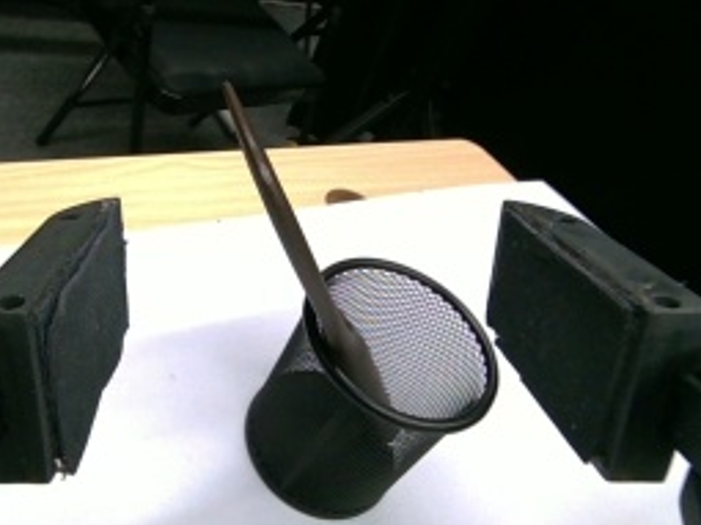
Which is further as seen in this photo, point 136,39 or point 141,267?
point 136,39

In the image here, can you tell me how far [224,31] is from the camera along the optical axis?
3.635ft

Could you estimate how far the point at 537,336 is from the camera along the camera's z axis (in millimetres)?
98

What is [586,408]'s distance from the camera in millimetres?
87

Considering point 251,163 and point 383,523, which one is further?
point 383,523

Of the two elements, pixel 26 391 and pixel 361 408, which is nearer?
pixel 26 391

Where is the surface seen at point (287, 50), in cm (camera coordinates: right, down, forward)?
(-12.5, -41.7, 115.5)

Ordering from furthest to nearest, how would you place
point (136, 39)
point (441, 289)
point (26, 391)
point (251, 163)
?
point (136, 39)
point (441, 289)
point (251, 163)
point (26, 391)

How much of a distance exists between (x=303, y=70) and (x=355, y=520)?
971 mm

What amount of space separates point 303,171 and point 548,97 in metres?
0.980

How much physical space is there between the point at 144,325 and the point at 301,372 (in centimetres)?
11.9

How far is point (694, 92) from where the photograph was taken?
3.779 feet

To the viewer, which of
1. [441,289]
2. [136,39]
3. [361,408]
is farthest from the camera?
[136,39]

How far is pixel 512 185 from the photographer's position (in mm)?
632

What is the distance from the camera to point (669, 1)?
45.05 inches

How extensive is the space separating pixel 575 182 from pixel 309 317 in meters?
1.219

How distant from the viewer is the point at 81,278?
3.11 inches

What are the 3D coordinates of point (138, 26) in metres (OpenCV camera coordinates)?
(-0.335, -0.376, 0.898)

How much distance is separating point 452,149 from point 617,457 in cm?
62.2

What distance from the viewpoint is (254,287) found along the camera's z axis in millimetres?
384

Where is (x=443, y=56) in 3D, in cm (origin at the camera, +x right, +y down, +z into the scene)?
(21.6, -48.6, 142.7)

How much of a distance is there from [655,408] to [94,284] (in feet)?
0.255

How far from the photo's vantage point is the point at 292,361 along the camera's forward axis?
265 millimetres
